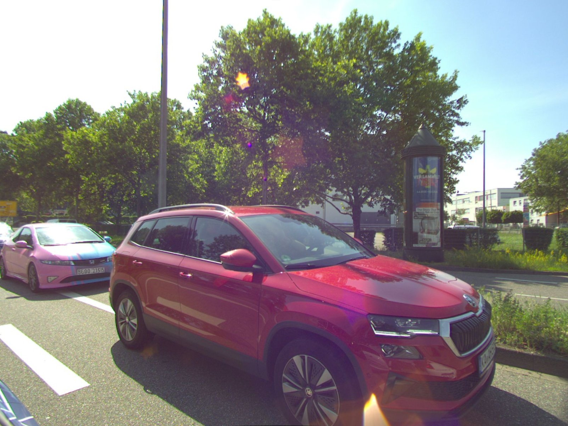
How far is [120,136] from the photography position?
2600cm

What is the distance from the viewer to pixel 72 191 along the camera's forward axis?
39302mm

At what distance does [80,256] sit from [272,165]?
12.9 m

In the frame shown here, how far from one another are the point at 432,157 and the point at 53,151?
37.5 m

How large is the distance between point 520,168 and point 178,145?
73346 millimetres

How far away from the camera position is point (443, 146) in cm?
1359

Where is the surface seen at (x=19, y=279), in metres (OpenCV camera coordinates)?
(-5.91, 1.44, 7.84)

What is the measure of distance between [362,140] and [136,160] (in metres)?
17.3

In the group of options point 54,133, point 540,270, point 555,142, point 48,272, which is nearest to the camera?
point 48,272

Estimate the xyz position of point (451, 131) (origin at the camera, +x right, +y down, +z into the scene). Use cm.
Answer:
(1195, -566, 2544)

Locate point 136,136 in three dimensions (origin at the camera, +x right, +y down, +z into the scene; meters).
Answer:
(-11.95, -6.04, 28.44)

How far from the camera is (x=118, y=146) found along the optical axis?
24.8 m

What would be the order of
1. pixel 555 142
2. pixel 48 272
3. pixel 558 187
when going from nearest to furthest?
pixel 48 272
pixel 558 187
pixel 555 142

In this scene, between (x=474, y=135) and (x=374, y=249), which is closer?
(x=374, y=249)

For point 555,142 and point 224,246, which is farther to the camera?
point 555,142

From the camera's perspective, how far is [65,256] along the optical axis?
23.6 ft

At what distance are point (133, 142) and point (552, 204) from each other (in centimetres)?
8409

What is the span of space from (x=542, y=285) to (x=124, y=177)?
96.4ft

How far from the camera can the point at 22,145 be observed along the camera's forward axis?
34203 millimetres

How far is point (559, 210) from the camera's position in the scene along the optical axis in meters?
74.2

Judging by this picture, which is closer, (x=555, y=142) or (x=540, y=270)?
(x=540, y=270)

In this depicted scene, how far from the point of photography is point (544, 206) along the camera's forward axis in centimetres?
7553

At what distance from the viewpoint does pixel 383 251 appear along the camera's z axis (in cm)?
367
